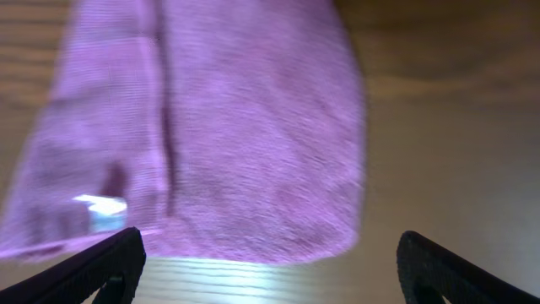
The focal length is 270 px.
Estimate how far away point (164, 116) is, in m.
0.20
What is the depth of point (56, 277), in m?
0.06
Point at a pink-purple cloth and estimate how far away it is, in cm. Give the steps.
Position in the image: (199, 123)
Endpoints: (36, 129), (363, 132)
Apparent size = sqrt((363 - 36)^2 + (132 - 129)^2) = 327 px
Physical size: about 23.3 cm
Depth = focal length * physical size / apparent size = 270 * 23.3 / 327 = 19.2 cm
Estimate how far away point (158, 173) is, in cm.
19.3
